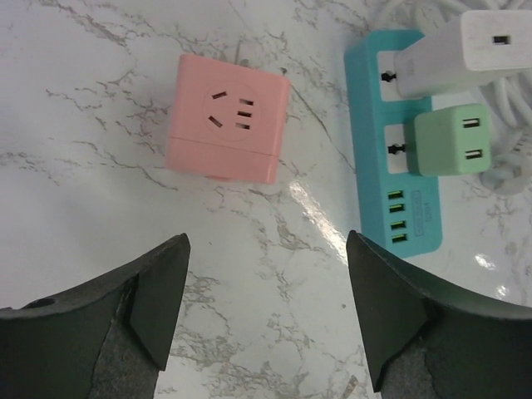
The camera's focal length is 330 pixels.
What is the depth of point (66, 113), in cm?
20.2
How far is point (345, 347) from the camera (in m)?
0.26
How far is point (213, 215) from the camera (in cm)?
22.9
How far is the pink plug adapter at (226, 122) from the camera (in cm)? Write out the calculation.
Physical size: about 5.9 cm
Endpoints: (217, 178), (236, 65)
Size in the image = sqrt((236 - 217)^2 + (178 - 65)^2) = 115 px
Depth = focal length * physical size / size in the image = 330 * 5.9 / 115 = 16.9 cm
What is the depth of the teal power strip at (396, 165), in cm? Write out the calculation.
Physical size: about 15.7 cm
Endpoints: (383, 31), (405, 257)
Size in the image = sqrt((405 - 383)^2 + (257 - 31)^2) = 227 px
Depth = focal length * physical size / size in the image = 330 * 15.7 / 227 = 22.8 cm
